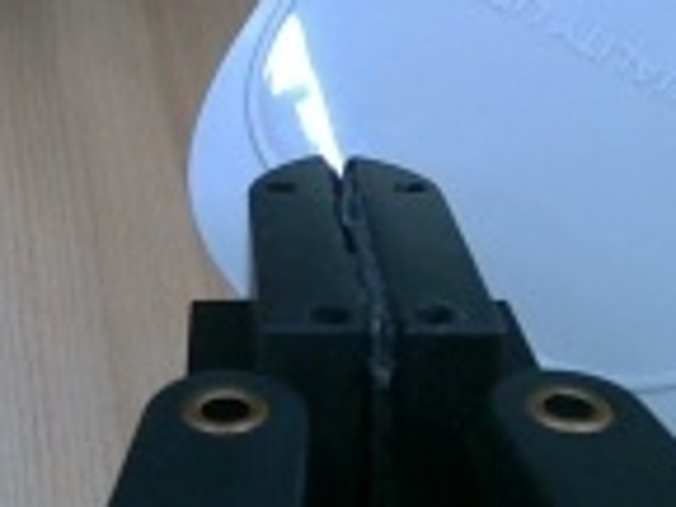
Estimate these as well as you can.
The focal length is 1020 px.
Is the lid near column 593, row 53 located more distant from the camera compared to the spot at column 35, row 110? Answer: no
I need to know if the spot at column 443, row 129 is closer than 0.08 meters to the camera. Answer: no
What depth would a depth sensor at the camera report for the spot at column 499, row 199 (m)? Tell me briefly. Answer: The depth is 0.140 meters.
